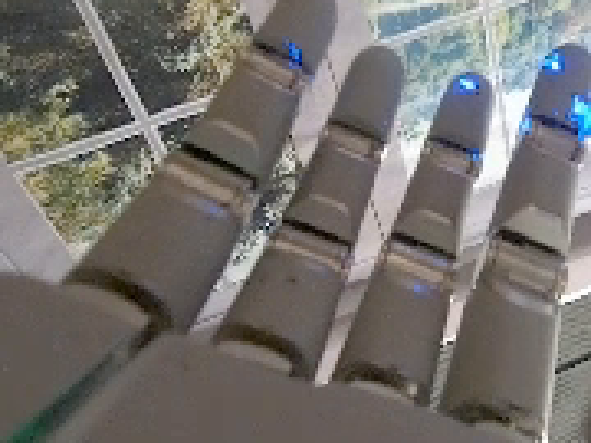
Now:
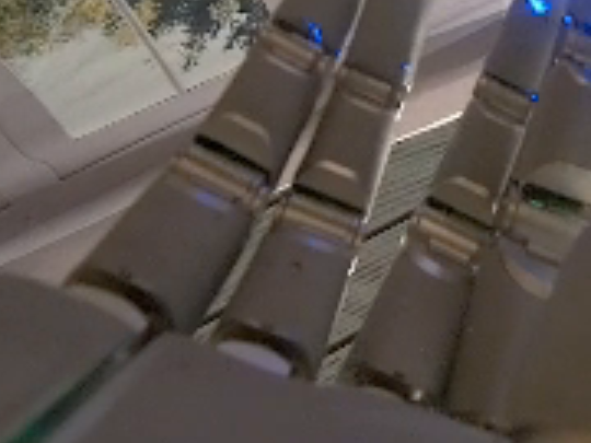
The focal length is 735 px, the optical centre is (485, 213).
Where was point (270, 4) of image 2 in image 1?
hidden
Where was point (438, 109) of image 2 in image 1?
hidden
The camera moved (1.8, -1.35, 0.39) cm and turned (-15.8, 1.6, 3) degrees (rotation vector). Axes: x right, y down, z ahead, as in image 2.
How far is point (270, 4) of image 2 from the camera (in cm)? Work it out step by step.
Same point in image 1: hidden, so can't triangulate
Depth by eye ≈ 73.7 cm
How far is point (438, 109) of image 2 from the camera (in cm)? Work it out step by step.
Same point in image 1: hidden, so can't triangulate
Depth by eye ≈ 90.1 cm
